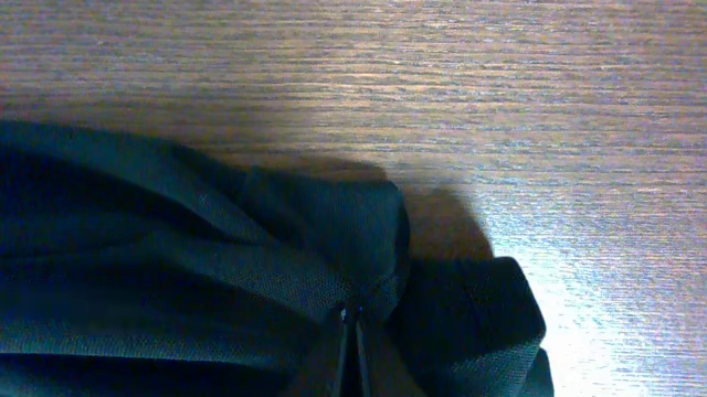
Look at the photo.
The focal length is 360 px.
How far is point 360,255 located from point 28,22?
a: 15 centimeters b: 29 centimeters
a

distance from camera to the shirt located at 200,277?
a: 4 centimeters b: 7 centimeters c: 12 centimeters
c

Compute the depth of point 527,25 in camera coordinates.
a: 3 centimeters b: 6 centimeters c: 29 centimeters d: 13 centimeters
d

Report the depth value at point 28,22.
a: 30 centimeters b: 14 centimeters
b

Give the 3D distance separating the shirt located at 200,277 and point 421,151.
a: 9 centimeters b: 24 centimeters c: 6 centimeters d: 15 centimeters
a

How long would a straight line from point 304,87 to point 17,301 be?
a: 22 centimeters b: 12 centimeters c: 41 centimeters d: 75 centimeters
b

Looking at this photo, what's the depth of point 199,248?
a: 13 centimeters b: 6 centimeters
a

